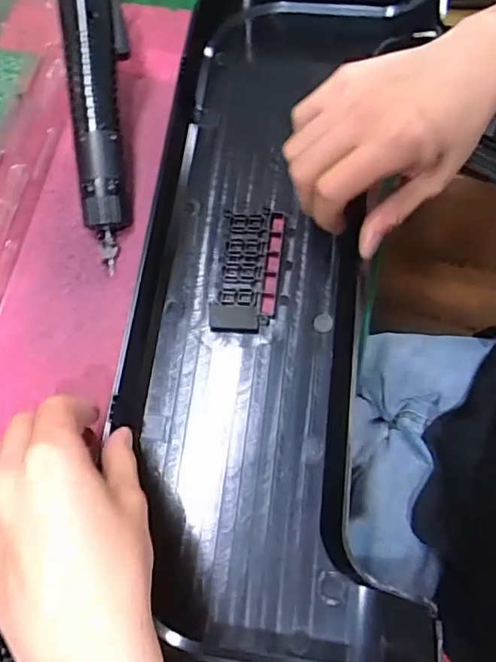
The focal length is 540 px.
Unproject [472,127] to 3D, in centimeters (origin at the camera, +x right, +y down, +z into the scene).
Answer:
(12.3, -11.2, 30.3)

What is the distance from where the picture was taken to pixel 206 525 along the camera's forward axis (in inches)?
12.55

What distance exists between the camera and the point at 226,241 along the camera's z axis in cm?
38.0

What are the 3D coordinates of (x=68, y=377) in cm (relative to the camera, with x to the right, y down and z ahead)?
(-11.9, 3.1, 35.6)

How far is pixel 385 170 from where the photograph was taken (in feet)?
0.953

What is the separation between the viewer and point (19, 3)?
45.7 centimetres

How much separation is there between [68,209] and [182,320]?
127 millimetres

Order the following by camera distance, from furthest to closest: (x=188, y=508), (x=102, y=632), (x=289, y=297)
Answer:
(x=289, y=297), (x=188, y=508), (x=102, y=632)

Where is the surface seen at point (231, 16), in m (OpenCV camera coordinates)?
(-0.014, -0.251, 0.436)

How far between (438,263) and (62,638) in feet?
2.622

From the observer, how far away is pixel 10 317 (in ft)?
1.220

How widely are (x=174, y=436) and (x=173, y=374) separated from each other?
4.0 centimetres

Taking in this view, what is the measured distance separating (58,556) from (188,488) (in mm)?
119

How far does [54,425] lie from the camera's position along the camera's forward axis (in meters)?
0.249

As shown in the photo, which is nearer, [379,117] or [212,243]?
[379,117]

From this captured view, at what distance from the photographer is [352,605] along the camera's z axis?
0.990 feet

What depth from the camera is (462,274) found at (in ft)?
2.903

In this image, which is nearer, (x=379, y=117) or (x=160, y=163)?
(x=379, y=117)

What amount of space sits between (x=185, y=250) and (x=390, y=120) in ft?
0.532

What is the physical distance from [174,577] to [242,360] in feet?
0.443

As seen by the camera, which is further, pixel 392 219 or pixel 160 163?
pixel 160 163

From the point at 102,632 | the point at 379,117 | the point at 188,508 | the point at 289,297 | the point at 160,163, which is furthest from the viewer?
the point at 160,163

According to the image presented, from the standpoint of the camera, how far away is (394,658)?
288 mm
